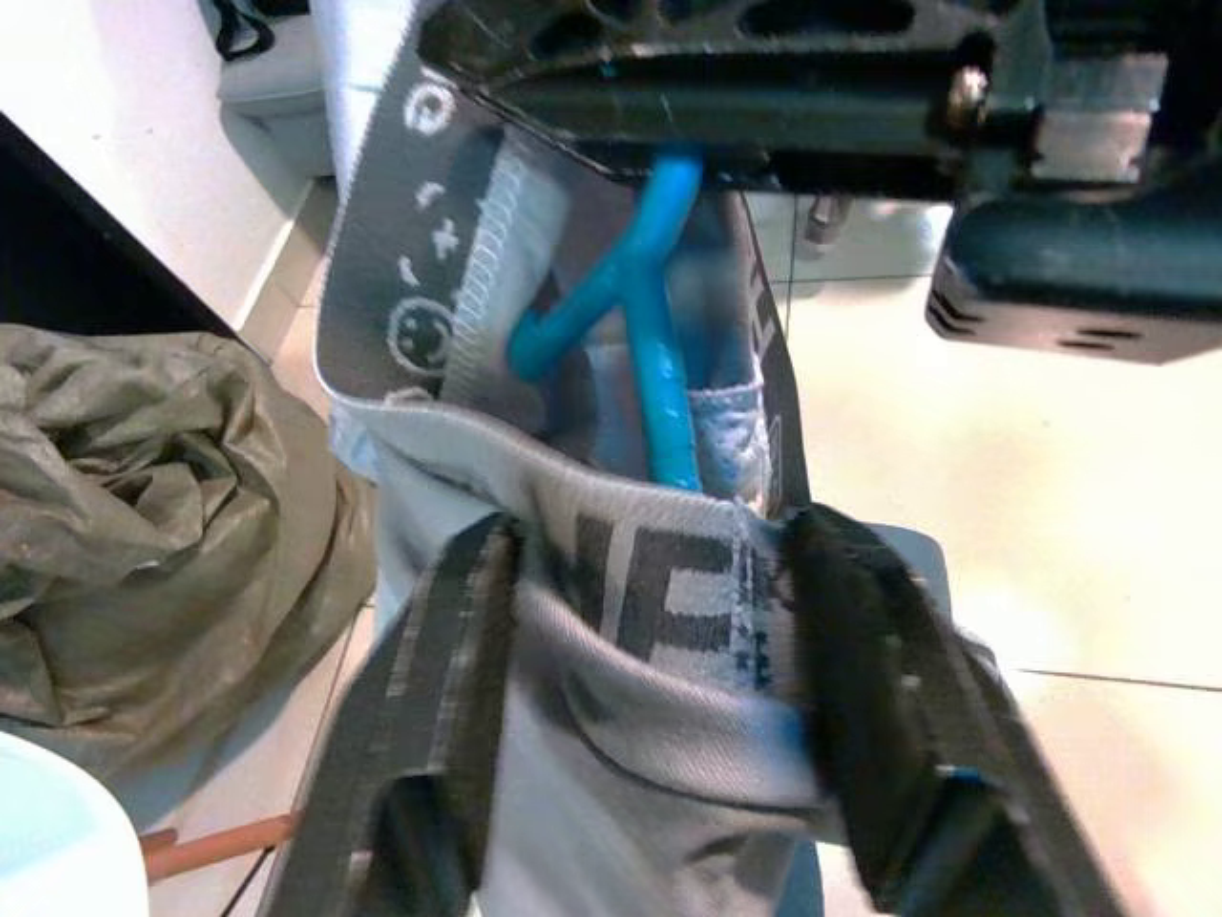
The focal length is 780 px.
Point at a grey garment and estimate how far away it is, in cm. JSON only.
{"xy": [184, 530], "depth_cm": 84.4}
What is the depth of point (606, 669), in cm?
9.0
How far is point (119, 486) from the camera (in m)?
0.818
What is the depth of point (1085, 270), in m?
0.074
